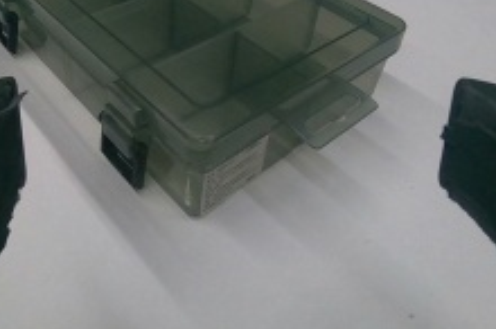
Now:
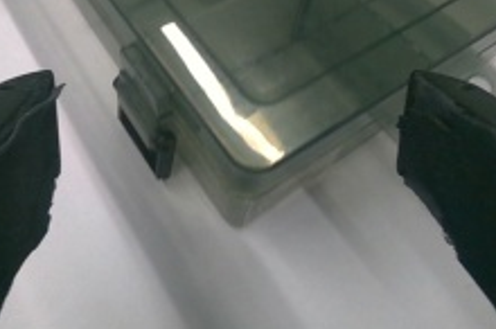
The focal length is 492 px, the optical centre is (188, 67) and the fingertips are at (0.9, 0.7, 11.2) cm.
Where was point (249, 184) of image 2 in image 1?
[202, 159]
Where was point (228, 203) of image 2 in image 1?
[188, 186]
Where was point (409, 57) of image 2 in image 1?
[297, 80]
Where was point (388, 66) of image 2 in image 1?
[284, 84]
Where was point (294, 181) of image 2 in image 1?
[234, 175]
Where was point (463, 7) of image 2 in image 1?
[329, 51]
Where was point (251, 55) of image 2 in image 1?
[196, 84]
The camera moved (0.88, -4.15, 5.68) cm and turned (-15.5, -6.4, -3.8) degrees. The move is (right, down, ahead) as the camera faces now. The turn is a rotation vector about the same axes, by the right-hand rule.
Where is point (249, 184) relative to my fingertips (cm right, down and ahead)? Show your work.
In image 1: (202, 159)
Lens distortion: small
Corrected for the turn = (202, 159) rotated by (15.5, 6.4, 3.8) degrees = (255, 27)
Disparity in y = 27 - 184 = -157 px
Pixels from centre = 27 - 67 = -40 px
Depth = (focal length · move down - pixels from centre · move ahead) / disparity = (492 · (-4.15) - (-40) · 5.68) / (-157) = (-2041.8 - (-227.2)) / (-157) = -1814.6 / (-157) = 11.6 cm
Right of the camera = (x - centre x) · depth / focal length = (249 - 188) · 11.6 / 492 = 1.4 cm
Down from the camera = (y - centre y) · depth / focal length = (184 - 67) · 11.6 / 492 = 2.8 cm
Offset = (right, down, depth) - fingertips = (1.4, 2.8, 11.6) - (0.9, 0.7, 11.2) = (0.5, 2.1, 0.4) cm
Would the fingertips close on that exact spot? no
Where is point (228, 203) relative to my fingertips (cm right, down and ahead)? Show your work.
In image 1: (188, 186)
Lens distortion: small
Corrected for the turn = (188, 186) rotated by (15.5, 6.4, 3.8) degrees = (239, 52)
Disparity in y = 52 - 203 = -151 px
Pixels from centre = 52 - 67 = -15 px
Depth = (focal length · move down - pixels from centre · move ahead) / disparity = (492 · (-4.15) - (-15) · 5.68) / (-151) = (-2041.8 - (-85.2)) / (-151) = -1956.6 / (-151) = 13.0 cm
Right of the camera = (x - centre x) · depth / focal length = (228 - 188) · 13.0 / 492 = 1.1 cm
Down from the camera = (y - centre y) · depth / focal length = (203 - 67) · 13.0 / 492 = 3.6 cm
Offset = (right, down, depth) - fingertips = (1.1, 3.6, 13.0) - (0.9, 0.7, 11.2) = (0.2, 2.9, 1.8) cm
Would the fingertips close on that exact spot? no
